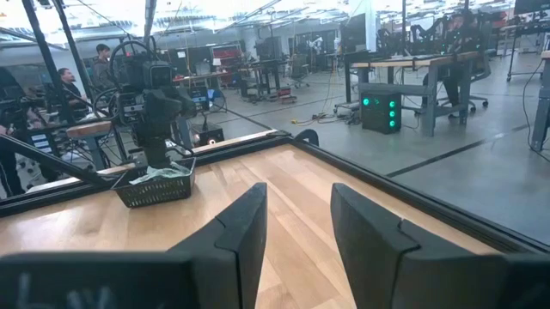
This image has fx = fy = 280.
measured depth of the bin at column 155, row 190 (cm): 56.1
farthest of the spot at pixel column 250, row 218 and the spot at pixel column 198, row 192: spot at pixel column 198, row 192
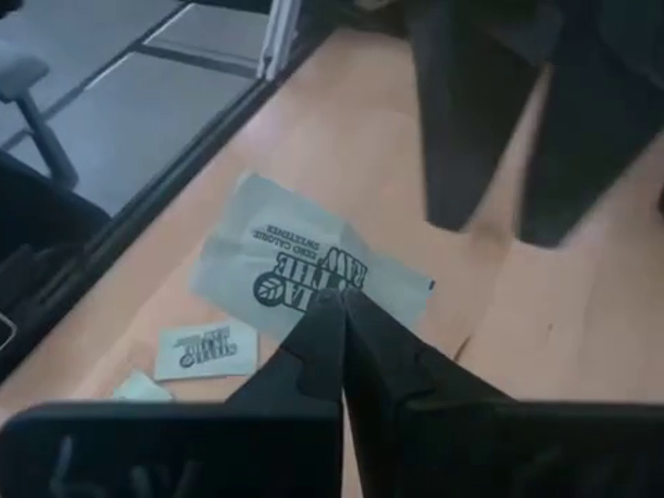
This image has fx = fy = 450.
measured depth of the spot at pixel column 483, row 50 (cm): 12.6
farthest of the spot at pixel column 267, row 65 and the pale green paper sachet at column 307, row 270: spot at pixel column 267, row 65
